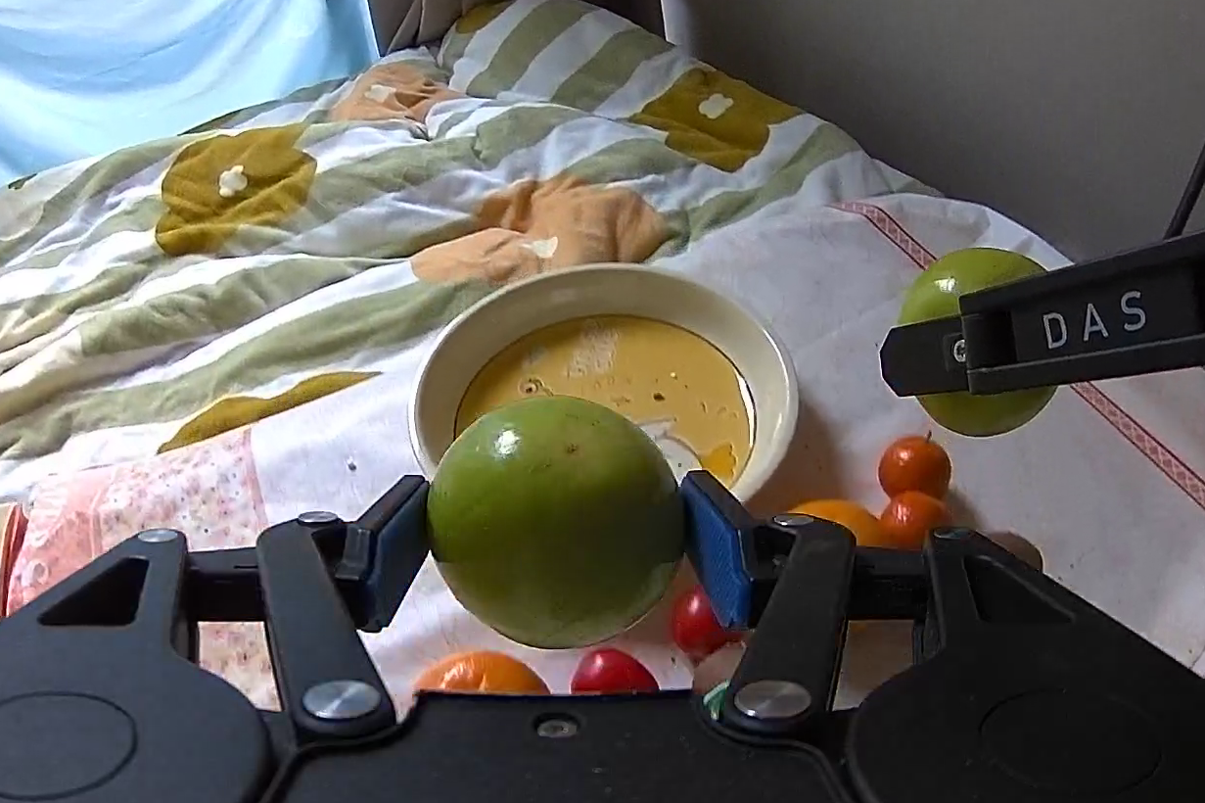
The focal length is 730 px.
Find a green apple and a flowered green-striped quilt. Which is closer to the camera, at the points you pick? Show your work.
Green apple: at (555, 508), depth ≈ 12.1 cm
Flowered green-striped quilt: at (147, 301), depth ≈ 80.1 cm
Compare the depths: 12.1 < 80.1
Answer: green apple
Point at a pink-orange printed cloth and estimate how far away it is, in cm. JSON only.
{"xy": [202, 491], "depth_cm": 38.3}
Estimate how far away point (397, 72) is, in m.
1.23
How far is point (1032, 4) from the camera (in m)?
0.73
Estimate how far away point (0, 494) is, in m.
0.64
